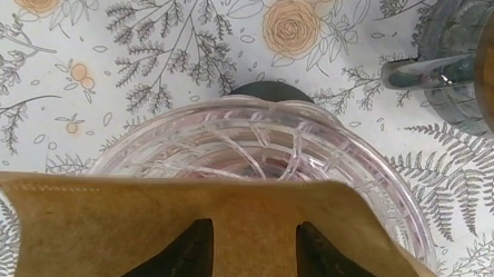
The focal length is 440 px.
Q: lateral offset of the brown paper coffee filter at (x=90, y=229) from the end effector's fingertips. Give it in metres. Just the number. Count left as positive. +0.047
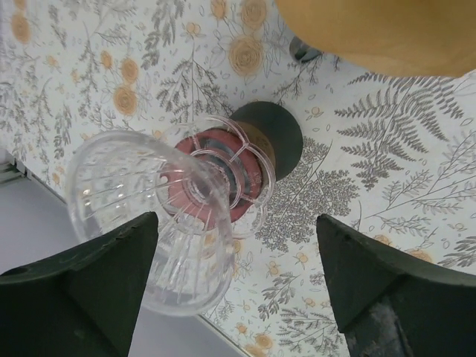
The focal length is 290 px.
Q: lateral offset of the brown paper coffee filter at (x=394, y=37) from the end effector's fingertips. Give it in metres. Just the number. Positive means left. -0.066
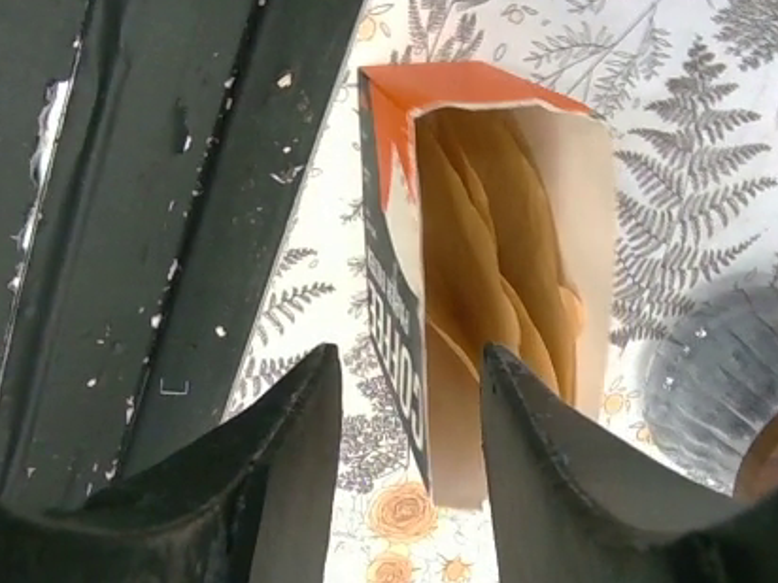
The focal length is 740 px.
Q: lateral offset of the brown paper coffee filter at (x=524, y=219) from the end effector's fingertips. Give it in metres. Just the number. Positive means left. -0.040
